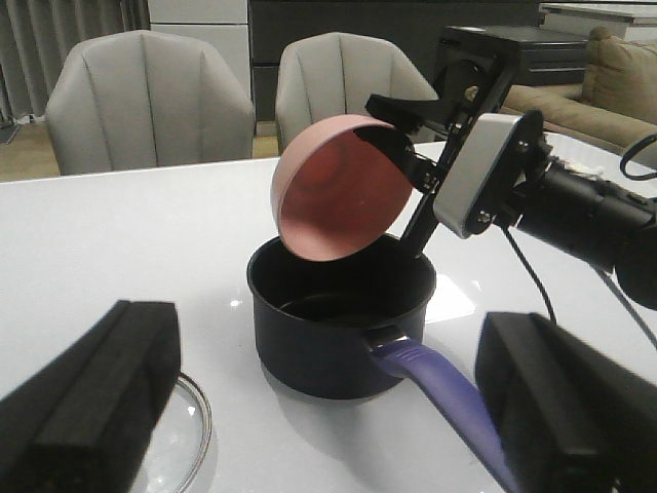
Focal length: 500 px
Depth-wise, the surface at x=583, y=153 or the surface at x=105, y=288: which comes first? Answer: surface at x=105, y=288
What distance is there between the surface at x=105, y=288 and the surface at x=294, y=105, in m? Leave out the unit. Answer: 0.825
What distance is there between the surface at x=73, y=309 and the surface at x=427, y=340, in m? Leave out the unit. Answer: 0.369
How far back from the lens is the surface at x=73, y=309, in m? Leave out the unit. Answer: 0.534
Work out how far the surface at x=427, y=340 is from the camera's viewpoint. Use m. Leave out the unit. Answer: 0.498
